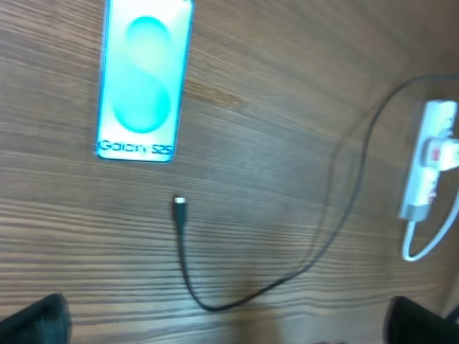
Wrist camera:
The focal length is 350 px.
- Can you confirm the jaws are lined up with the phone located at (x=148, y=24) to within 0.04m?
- Nope
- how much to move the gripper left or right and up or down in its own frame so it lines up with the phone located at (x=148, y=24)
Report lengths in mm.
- Left by 67mm, up by 72mm.
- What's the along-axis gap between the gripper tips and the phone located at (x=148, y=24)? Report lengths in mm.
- Approx. 236mm.
